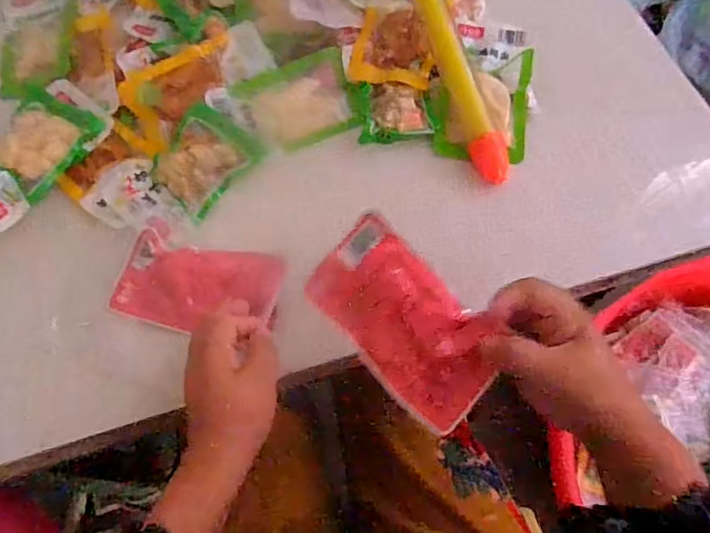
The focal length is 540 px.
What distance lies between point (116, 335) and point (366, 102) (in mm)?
297

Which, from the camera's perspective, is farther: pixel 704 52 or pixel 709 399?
pixel 704 52

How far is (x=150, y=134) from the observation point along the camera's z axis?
0.48 m

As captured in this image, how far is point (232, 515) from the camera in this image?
0.32 m

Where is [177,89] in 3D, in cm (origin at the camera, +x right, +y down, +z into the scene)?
(-16.0, -15.9, 47.9)

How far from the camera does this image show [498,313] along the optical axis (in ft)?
1.09

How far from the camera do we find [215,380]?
346 mm

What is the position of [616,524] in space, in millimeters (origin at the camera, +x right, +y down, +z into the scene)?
(156, 154, 325)

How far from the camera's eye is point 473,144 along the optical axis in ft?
1.58

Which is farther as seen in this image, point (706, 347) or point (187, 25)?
point (706, 347)

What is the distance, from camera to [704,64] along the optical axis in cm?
111.7

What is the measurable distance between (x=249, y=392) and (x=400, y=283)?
0.12 m

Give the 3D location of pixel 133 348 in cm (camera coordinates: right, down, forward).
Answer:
(-17.4, 6.5, 41.7)

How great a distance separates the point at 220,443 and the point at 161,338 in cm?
11.9

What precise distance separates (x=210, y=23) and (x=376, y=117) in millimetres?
187

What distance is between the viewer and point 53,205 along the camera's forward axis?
457 millimetres

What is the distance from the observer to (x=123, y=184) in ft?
1.51

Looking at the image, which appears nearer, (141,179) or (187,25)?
(141,179)

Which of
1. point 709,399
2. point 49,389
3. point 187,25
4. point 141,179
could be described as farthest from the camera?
point 709,399

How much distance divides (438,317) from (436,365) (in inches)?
1.23

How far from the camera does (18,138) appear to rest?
1.467ft

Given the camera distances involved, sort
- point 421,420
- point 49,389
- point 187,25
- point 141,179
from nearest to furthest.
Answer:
point 421,420, point 49,389, point 141,179, point 187,25

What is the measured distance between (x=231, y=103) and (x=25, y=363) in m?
0.28
